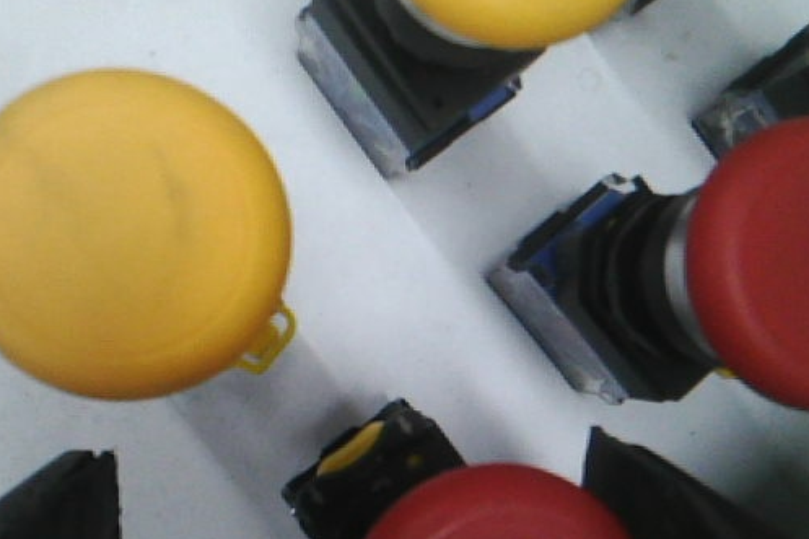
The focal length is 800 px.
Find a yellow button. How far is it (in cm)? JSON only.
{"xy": [118, 220], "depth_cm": 8.8}
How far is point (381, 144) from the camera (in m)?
0.16
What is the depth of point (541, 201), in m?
0.18
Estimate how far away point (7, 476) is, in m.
0.16
